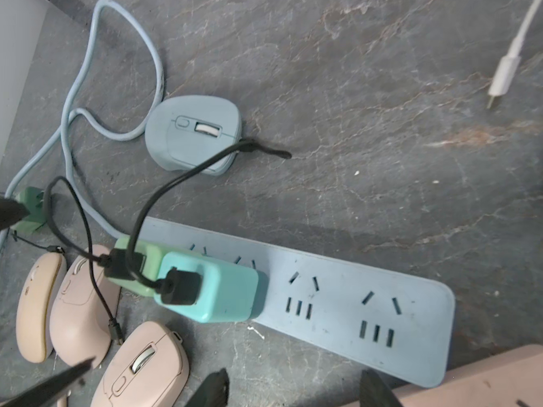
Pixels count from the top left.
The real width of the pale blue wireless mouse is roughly 8.3 centimeters.
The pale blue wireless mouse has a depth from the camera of 21.2 centimeters.
